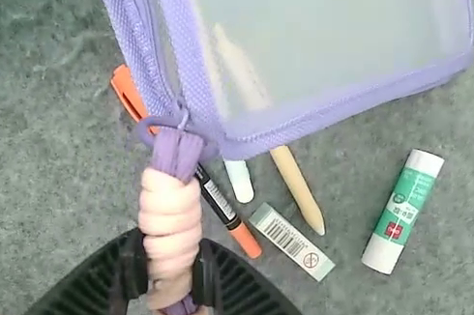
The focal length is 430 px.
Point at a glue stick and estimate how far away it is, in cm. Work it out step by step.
Position in the image: (402, 211)
Edges: (374, 270), (429, 153)
Span in pixels = √((429 − 374)² + (270 − 153)²) = 129 px
Actual span ≈ 8.2 cm
Distance = focal length × actual span / span in pixels = 430 × 8.2 / 129 = 27.3 cm
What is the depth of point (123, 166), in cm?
25.7
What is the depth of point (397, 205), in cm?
28.1
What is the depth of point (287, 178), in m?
0.27
